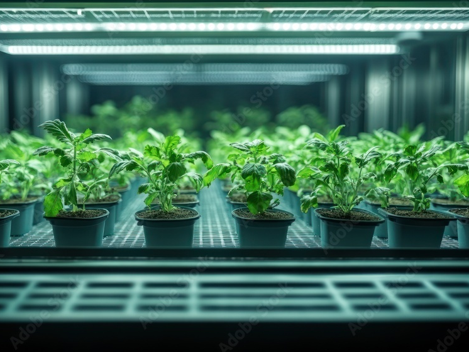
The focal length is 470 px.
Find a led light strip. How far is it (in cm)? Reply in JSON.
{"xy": [194, 28], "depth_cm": 83.3}
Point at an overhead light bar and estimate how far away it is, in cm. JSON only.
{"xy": [197, 48], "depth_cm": 117.1}
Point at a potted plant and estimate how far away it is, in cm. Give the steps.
Location: (69, 188)
Endpoints: (65, 124), (78, 246)
Span in the image = sqrt((78 - 65)**2 + (246 - 124)**2) = 123 px
True span ~ 18.3 cm
Distance = focal length * true span / span in the image = 470 * 18.3 / 123 = 69.9 cm
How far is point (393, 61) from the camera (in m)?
1.50
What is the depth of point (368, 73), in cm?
157.8
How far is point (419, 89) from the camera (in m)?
1.41
